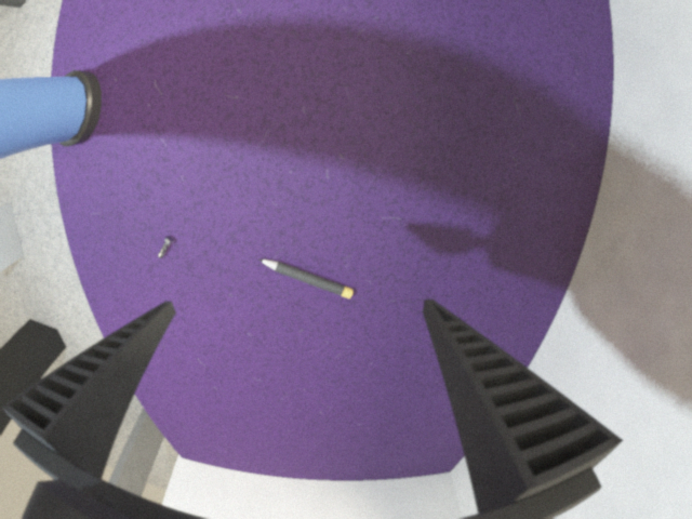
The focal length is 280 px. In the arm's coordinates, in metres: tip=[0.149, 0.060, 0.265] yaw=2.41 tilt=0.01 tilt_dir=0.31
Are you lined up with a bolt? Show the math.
Bolt: pixel (165, 245)
Going straight down, the gripper lands at: (321, 191)
Gap right in the picture ~ -0.173 m
Gap up in the picture ~ -0.047 m
Picture right, in the arm's axes = (cos(yaw), sin(yaw)) = (cos(2.41), sin(2.41)) = (-0.744, 0.668)
Picture up, in the arm's axes = (-sin(yaw), cos(yaw)) = (-0.668, -0.744)
Move = gap right * picture right + gap up * picture up = -0.173 * (-0.744, 0.668) + (-0.047) * (-0.668, -0.744) = (0.160, -0.081) m
New position = tip + move = (0.149, 0.060) + (0.160, -0.081) = (0.309, -0.021) m
Length of the move = sqrt(0.160**2 + (-0.081)**2) = 0.179 m
Lined up (within 0.02 m)? 0.179 >= 0.02, so no
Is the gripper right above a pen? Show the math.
Pen: pixel (308, 278)
Going straight down, the gripper lands at: (321, 191)
Gap right in the picture ~ -0.016 m
Gap up in the picture ~ -0.086 m
Picture right, in the arm's axes = (cos(yaw), sin(yaw)) = (cos(2.41), sin(2.41)) = (-0.744, 0.668)
Picture up, in the arm's axes = (-sin(yaw), cos(yaw)) = (-0.668, -0.744)
Move = gap right * picture right + gap up * picture up = -0.016 * (-0.744, 0.668) + (-0.086) * (-0.668, -0.744) = (0.069, 0.053) m
New position = tip + move = (0.149, 0.060) + (0.069, 0.053) = (0.218, 0.113) m
Length of the move = sqrt(0.069**2 + 0.053**2) = 0.087 m
Lined up (within 0.02 m)? 0.087 >= 0.02, so no
